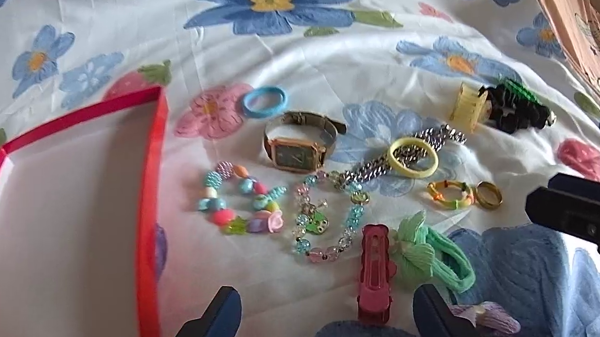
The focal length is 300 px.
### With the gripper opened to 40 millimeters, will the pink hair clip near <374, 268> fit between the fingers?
yes

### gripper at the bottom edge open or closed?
open

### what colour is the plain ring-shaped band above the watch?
light blue

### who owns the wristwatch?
can't tell from the photo

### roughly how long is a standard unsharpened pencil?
A standard unsharpened pencil is about 19 cm long.

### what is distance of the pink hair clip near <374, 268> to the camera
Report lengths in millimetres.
approximately 149 millimeters

